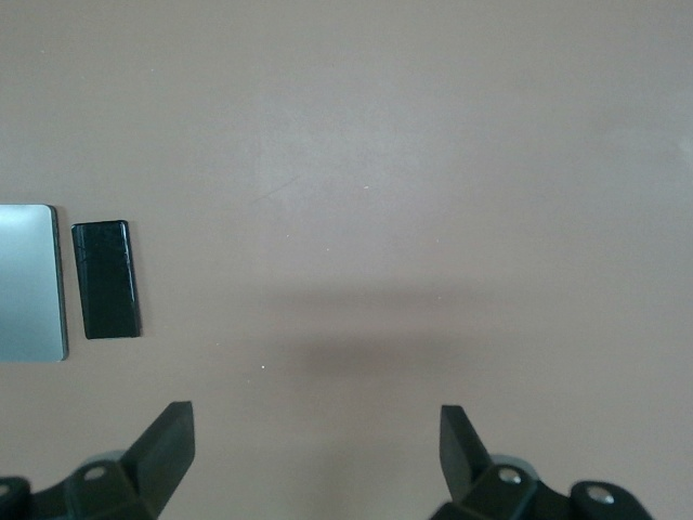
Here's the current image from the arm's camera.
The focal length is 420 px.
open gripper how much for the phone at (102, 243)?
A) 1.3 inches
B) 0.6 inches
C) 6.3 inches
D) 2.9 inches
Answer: D)
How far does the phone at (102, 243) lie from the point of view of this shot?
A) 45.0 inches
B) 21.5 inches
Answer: B)
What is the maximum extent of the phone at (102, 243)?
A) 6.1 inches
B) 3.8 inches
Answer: A)
